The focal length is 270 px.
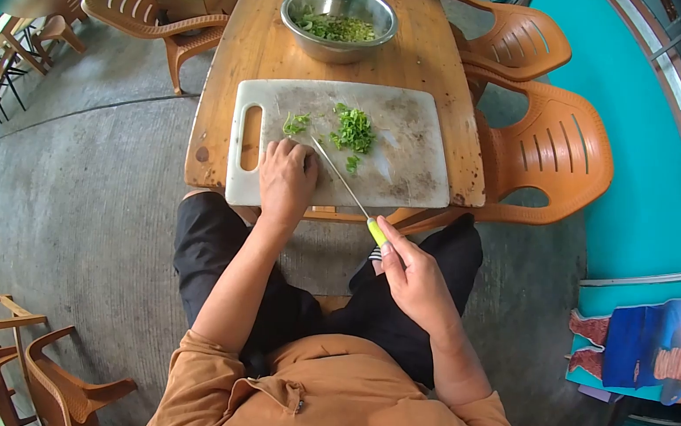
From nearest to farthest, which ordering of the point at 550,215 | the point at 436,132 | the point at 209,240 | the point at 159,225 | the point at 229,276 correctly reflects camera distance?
the point at 229,276
the point at 209,240
the point at 436,132
the point at 550,215
the point at 159,225

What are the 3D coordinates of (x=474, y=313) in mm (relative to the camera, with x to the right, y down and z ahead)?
(618, 451, 1064)

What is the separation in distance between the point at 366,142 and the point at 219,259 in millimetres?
320

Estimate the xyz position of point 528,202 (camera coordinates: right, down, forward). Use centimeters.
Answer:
(101.3, -6.1, 119.3)

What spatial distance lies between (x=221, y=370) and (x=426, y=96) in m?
0.598

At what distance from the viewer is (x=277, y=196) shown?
373 millimetres

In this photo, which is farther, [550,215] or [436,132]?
[550,215]

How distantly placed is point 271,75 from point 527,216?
77.8 centimetres

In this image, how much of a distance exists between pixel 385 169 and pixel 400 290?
0.228 m

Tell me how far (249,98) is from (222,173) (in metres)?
0.151

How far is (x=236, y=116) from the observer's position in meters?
0.434

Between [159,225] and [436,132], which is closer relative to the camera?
[436,132]

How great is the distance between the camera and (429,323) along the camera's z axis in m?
0.301

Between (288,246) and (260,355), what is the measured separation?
0.646 metres

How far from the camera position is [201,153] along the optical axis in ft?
1.398

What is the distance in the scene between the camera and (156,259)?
0.887m

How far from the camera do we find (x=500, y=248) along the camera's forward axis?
112.1cm

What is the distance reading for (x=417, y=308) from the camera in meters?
0.302

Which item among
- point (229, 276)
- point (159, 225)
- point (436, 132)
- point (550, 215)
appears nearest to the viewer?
point (229, 276)

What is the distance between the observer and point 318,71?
0.495 meters

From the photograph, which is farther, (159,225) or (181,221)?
(159,225)

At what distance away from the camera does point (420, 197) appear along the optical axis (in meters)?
0.466

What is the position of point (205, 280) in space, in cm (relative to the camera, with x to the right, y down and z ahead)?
(-22.2, 11.2, 39.8)
